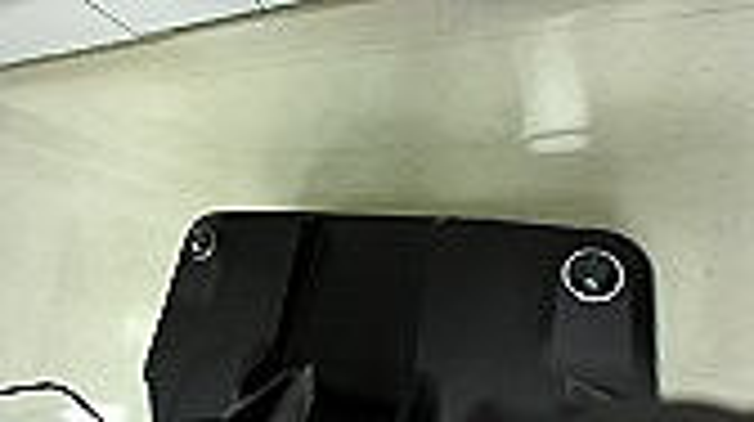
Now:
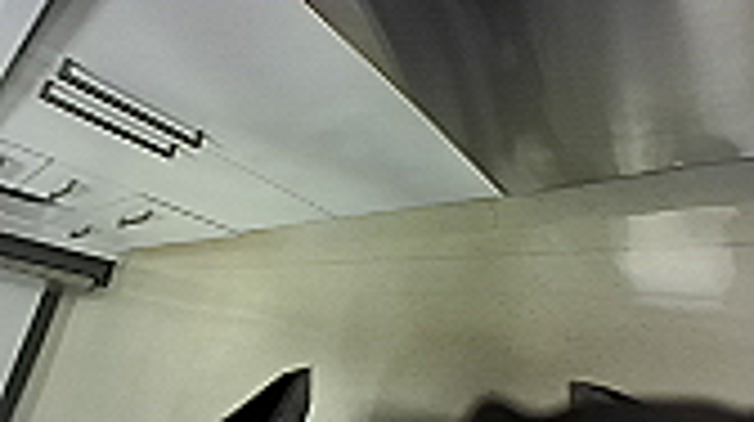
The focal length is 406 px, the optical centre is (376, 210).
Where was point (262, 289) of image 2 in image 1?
[166, 104]
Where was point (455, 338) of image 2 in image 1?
[389, 127]
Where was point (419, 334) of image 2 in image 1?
[352, 127]
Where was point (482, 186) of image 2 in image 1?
out of view
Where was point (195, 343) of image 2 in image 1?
[82, 170]
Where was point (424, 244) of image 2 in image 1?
[360, 40]
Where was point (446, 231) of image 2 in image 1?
[385, 25]
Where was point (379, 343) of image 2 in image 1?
[307, 141]
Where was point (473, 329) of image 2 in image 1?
[408, 117]
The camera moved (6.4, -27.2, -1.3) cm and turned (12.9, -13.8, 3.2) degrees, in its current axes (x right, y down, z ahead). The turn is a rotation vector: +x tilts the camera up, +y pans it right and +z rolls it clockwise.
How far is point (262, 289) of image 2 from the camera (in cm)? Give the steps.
In image 1: (166, 104)
Lens distortion: small
Without the rotation = (166, 104) rotated by (-12.9, 13.8, -3.2) degrees = (280, 211)
Disparity in y = 211 - 289 = -78 px
Pixels from centre = 211 - 210 = 1 px
Depth = (focal length * move down - pixels from centre * move ahead) / disparity = (406 * (-27.2) - 1 * (-1.3)) / (-78) = (-11043.2 - (-1.3)) / (-78) = -11041.9 / (-78) = 141.6 cm
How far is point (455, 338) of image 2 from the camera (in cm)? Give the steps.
In image 1: (389, 127)
Lens distortion: small
Without the rotation = (389, 127) rotated by (-12.9, 13.8, -3.2) degrees = (486, 215)
Disparity in y = 215 - 338 = -123 px
Pixels from centre = 215 - 210 = 5 px
Depth = (focal length * move down - pixels from centre * move ahead) / disparity = (406 * (-27.2) - 5 * (-1.3)) / (-123) = (-11043.2 - (-6.5)) / (-123) = -11036.7 / (-123) = 89.7 cm
